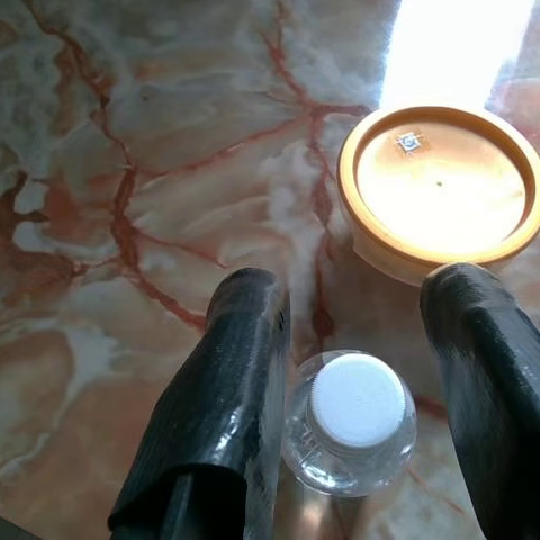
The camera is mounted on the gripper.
1. Estimate the white cap's real width, not how big it looks in the image.
around 2.7 cm
2. From this vantage point, how far off is the white cap?
around 13.3 cm
